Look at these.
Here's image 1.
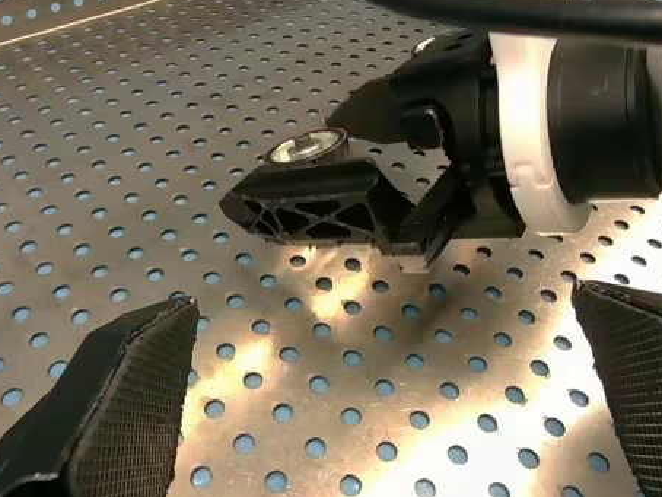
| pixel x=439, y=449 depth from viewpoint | 0.200m |
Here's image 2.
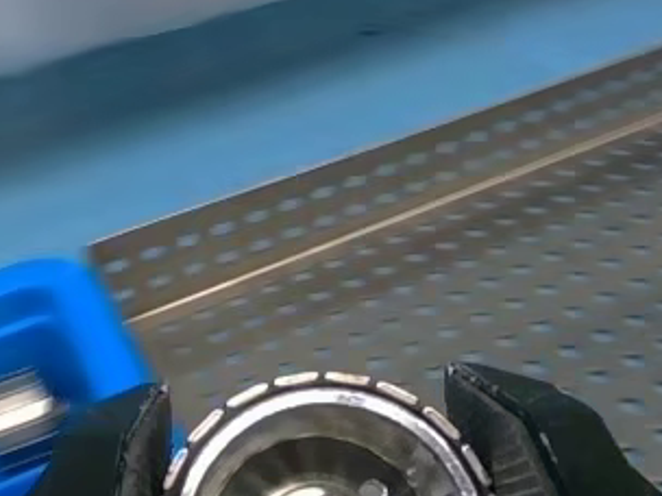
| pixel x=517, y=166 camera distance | 0.421m |
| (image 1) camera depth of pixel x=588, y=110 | 0.138m |
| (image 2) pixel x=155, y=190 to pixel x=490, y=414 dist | 0.349m |
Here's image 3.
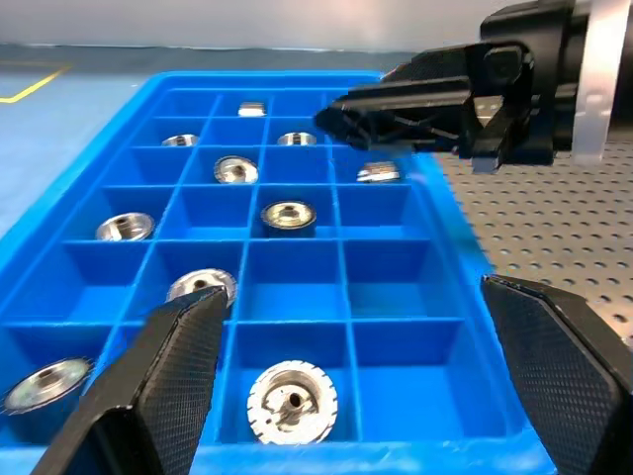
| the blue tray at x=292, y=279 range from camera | 0.240m |
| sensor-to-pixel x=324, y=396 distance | 0.175m |
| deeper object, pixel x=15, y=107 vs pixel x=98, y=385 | pixel x=15, y=107 |
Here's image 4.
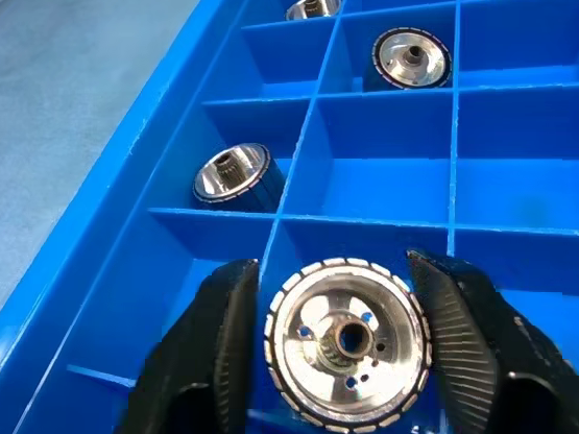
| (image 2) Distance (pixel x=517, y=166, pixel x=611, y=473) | 0.353m |
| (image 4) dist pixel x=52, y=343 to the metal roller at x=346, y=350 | 0.080m |
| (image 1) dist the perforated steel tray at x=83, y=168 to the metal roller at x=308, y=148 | 0.125m |
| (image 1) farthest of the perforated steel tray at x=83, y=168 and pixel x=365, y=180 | the perforated steel tray at x=83, y=168 |
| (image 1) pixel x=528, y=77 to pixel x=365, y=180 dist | 0.055m |
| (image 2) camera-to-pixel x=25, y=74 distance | 0.514m |
